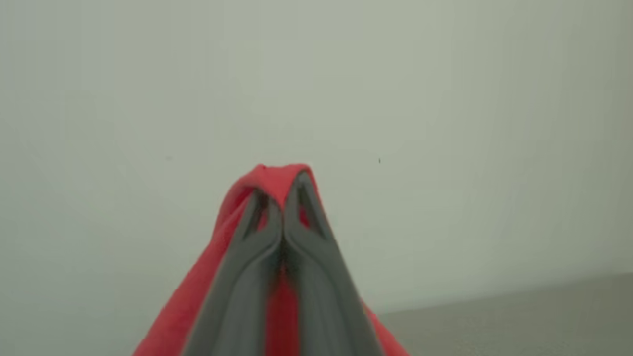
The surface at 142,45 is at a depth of 477 mm.
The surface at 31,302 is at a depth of 500 mm.
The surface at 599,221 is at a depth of 797 mm.
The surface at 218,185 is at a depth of 561 mm.
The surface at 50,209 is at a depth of 481 mm.
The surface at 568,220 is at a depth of 773 mm.
